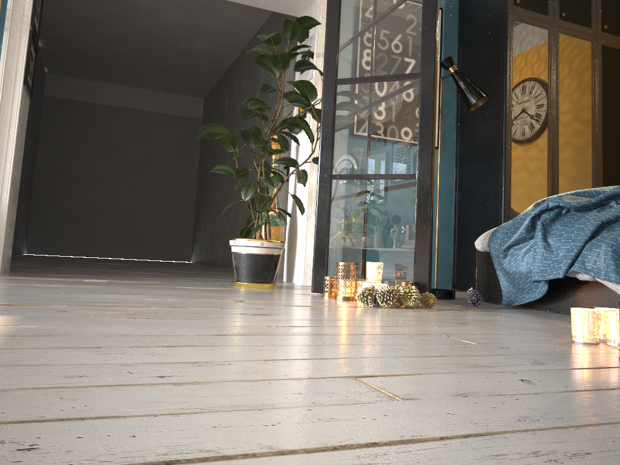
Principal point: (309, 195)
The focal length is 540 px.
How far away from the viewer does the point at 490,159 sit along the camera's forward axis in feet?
13.7

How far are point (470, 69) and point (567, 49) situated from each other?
2.53 ft

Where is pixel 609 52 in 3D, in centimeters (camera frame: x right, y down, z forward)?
(254, -122, 455)

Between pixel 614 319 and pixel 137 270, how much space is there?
13.2 feet

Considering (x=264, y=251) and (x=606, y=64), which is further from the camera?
(x=606, y=64)

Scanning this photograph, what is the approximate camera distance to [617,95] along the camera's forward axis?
4.54 m

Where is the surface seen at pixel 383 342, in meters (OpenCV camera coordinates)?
(0.19, 0.37, 1.35)

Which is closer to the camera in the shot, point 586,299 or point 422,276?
point 586,299

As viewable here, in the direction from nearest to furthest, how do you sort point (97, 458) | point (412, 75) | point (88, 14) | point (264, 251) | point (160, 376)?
point (97, 458)
point (160, 376)
point (412, 75)
point (264, 251)
point (88, 14)

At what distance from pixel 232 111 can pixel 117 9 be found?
2.00 meters

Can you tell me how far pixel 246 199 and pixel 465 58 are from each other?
247cm

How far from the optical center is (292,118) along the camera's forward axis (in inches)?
132

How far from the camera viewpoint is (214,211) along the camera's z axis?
8148 mm

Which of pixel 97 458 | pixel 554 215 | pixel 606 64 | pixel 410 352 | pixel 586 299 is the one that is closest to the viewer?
pixel 97 458

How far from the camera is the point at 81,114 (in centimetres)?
908

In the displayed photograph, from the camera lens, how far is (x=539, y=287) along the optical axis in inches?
103

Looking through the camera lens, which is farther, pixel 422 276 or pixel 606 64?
pixel 606 64

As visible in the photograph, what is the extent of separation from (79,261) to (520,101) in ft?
16.5

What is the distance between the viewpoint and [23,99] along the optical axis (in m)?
3.41

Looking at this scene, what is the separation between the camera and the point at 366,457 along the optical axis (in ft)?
1.84

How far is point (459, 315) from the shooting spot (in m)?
2.20

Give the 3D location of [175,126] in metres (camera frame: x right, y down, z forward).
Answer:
(-2.42, -1.26, 9.67)

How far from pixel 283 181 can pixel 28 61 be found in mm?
1776
